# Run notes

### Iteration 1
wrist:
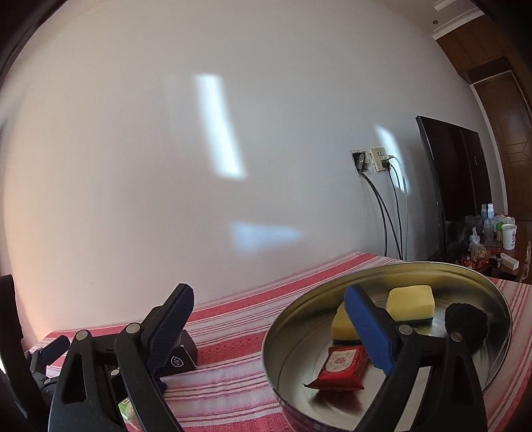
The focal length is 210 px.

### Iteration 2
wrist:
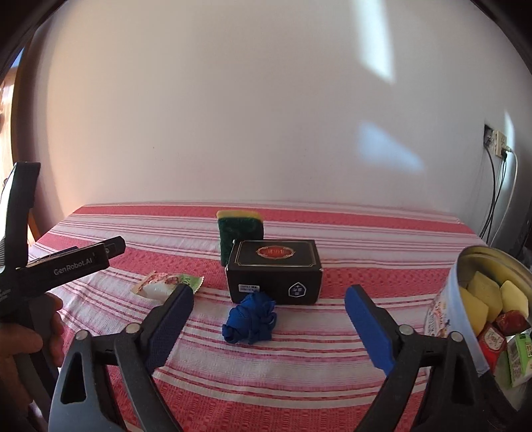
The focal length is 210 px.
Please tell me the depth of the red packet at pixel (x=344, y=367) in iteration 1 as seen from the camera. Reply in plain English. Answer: Looking through the camera, the red packet at pixel (x=344, y=367) in iteration 1 is about 15 cm away.
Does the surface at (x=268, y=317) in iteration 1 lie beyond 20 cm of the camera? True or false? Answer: True.
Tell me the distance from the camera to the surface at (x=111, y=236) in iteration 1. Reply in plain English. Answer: The distance from the camera to the surface at (x=111, y=236) in iteration 1 is 43 cm.
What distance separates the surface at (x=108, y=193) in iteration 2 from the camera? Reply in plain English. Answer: The estimated depth of the surface at (x=108, y=193) in iteration 2 from the camera is 44 cm.
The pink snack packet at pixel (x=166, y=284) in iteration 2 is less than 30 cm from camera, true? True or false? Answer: True.
